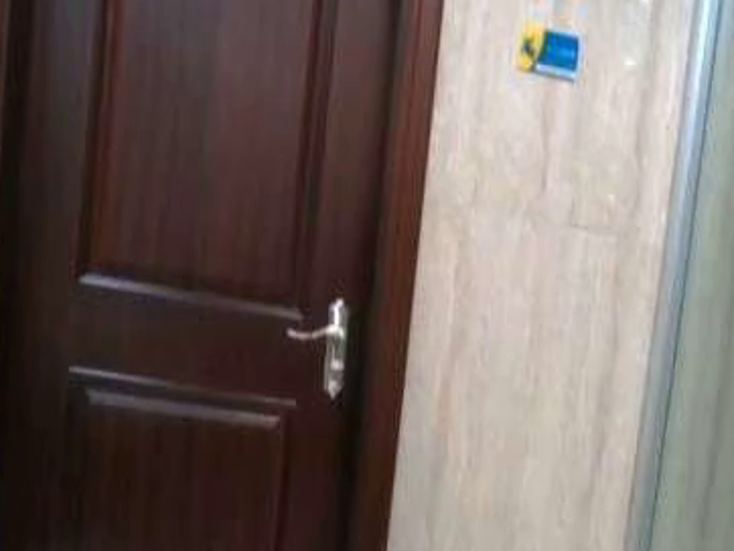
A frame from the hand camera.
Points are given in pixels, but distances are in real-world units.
The vector from the point at (730, 29) to the point at (238, 321) has a length of 1.0 metres.
The point at (728, 422) lies at a distance from the point at (432, 440) of about 0.5 metres.
The range from the camera to the point at (7, 134) is 1.1 metres.
